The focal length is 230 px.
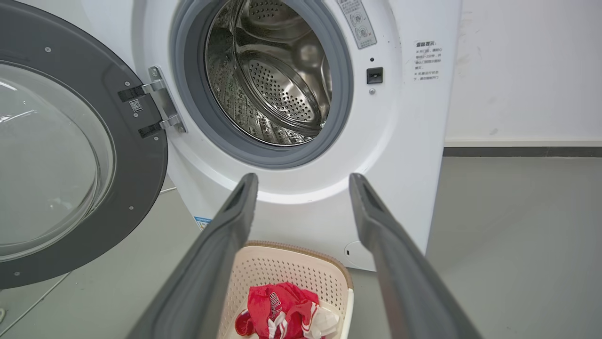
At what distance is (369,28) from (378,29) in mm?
12

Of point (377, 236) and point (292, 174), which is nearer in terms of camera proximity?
point (377, 236)

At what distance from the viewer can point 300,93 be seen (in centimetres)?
77.7

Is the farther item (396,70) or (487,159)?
(487,159)

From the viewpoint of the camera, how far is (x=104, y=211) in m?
0.438

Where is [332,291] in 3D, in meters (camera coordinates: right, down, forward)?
(0.077, 0.284, 0.516)

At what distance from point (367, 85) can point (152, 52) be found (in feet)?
1.326

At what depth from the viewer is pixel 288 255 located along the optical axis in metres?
0.528

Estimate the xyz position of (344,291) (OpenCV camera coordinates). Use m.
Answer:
(0.090, 0.250, 0.455)

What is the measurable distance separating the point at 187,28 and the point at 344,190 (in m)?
0.397

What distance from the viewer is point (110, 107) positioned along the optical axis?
40.5 cm

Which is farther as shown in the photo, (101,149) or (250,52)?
(250,52)

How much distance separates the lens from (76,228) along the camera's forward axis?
413mm

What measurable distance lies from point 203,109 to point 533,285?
826 millimetres

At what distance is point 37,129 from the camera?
344 mm

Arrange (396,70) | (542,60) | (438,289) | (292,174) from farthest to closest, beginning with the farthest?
1. (542,60)
2. (292,174)
3. (396,70)
4. (438,289)

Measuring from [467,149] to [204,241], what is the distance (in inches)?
42.45

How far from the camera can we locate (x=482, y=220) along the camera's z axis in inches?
26.06

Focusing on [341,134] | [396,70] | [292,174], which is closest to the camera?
[396,70]

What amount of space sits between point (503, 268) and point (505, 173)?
16.37 inches

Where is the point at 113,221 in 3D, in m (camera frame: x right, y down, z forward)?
(-0.372, 0.113, 0.455)

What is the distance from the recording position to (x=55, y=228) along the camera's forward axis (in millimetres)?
397

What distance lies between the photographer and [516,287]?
0.493 metres
